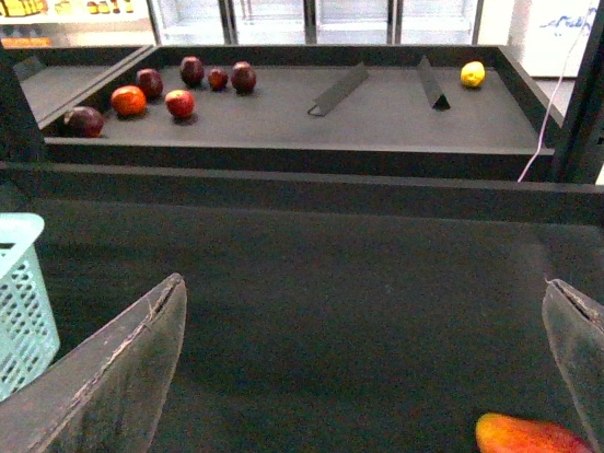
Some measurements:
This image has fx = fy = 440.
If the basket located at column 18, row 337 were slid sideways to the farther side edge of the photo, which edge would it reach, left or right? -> right
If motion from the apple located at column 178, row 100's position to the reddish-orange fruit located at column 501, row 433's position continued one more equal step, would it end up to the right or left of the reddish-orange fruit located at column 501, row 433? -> right
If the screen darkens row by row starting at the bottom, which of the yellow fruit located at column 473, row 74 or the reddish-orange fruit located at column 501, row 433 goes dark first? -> the reddish-orange fruit
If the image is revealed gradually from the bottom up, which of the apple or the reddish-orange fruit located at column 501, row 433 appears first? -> the reddish-orange fruit
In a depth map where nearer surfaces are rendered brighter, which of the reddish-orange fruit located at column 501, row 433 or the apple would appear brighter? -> the reddish-orange fruit
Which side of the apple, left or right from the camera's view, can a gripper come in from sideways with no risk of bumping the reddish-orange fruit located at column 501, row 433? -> left
